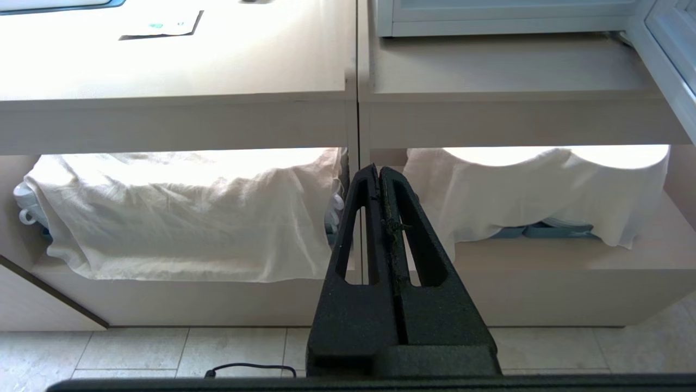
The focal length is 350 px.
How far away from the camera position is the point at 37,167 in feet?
2.713

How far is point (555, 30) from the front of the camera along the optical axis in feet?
1.639

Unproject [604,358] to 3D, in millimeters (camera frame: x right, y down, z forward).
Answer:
(787, 495, 1069)

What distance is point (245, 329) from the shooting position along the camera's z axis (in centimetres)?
116.0

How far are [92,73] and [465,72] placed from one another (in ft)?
1.729

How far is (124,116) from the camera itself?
1.594 ft

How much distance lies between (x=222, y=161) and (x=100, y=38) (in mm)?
316

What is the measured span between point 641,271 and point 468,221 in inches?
17.48

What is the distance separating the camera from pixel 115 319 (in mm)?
1108

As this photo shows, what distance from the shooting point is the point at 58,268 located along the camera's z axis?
2.874 feet

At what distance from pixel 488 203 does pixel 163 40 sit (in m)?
0.690

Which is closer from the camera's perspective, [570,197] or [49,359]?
[570,197]

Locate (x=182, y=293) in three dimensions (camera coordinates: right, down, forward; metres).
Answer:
(-0.447, 0.258, 0.946)

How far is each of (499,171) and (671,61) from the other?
348 millimetres

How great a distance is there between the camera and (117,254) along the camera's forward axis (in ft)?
2.871

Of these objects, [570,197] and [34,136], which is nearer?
[34,136]

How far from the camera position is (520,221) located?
81.1 centimetres

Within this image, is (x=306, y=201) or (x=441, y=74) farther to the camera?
(x=306, y=201)

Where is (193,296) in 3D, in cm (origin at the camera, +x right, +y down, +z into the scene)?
(-42.8, 27.4, 96.6)

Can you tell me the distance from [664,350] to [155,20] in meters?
1.591

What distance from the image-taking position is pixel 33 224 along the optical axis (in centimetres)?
87.1

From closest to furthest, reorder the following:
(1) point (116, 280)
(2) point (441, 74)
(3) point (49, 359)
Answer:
1. (2) point (441, 74)
2. (1) point (116, 280)
3. (3) point (49, 359)

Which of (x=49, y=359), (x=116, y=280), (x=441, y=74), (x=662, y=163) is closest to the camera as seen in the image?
(x=441, y=74)
